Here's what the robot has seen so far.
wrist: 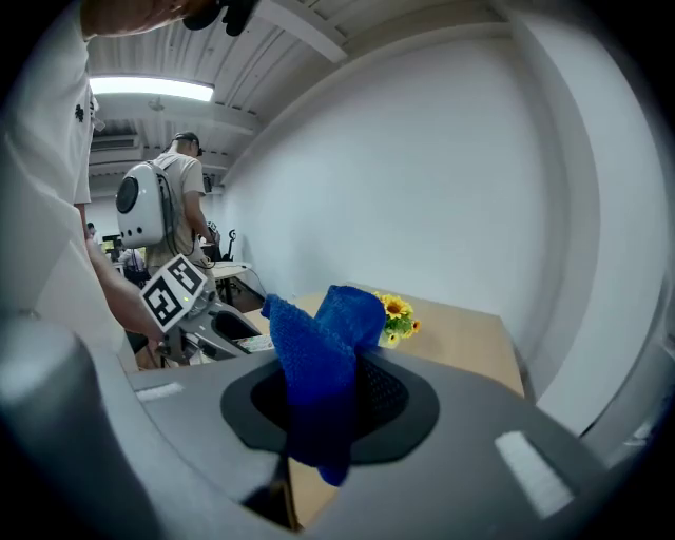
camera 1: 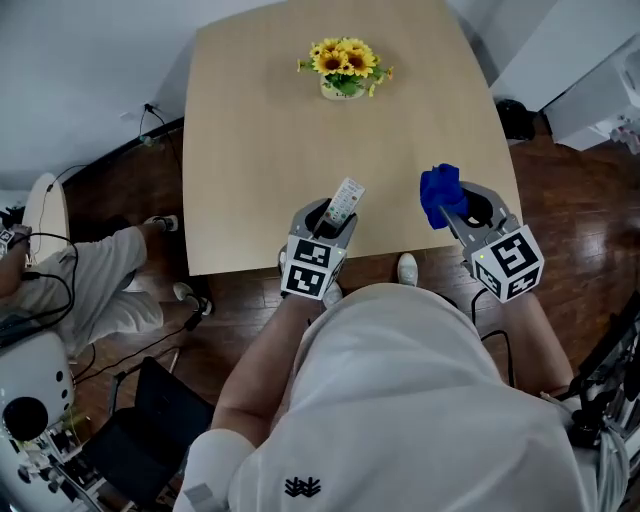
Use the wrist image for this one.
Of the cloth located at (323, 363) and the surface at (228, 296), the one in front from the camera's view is the cloth located at (323, 363).
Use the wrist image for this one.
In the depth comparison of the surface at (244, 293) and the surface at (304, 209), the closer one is the surface at (304, 209).
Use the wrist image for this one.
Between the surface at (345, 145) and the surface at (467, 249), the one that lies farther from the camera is the surface at (345, 145).
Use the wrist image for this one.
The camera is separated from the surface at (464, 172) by 0.605 m.
